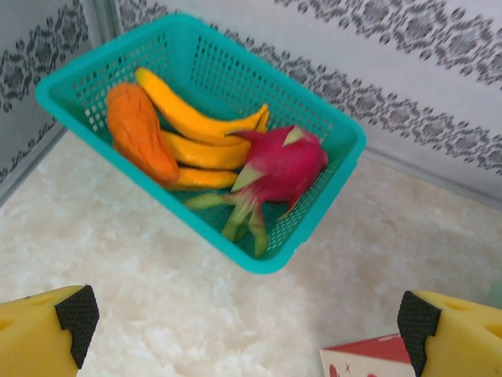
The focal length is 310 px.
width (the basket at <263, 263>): 36.0 cm
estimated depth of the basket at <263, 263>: 30.1 cm
